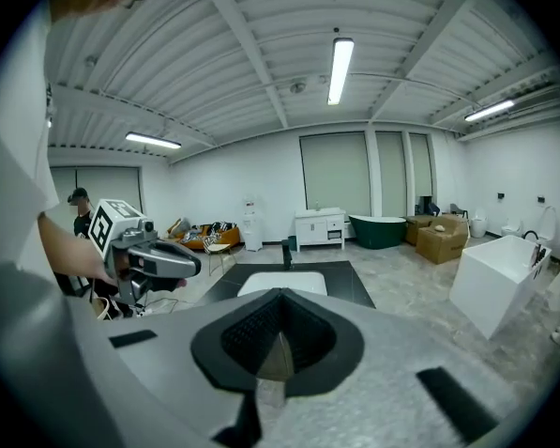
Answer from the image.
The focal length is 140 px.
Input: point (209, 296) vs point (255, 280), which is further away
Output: Point (255, 280) is further.
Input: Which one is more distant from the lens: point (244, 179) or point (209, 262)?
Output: Point (244, 179), I'd say.
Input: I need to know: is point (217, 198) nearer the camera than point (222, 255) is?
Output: no
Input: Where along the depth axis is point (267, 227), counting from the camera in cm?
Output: It's 349 cm away.
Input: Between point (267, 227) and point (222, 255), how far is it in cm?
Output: It's about 127 cm.
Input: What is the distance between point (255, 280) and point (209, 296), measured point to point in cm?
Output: Approximately 27 cm.
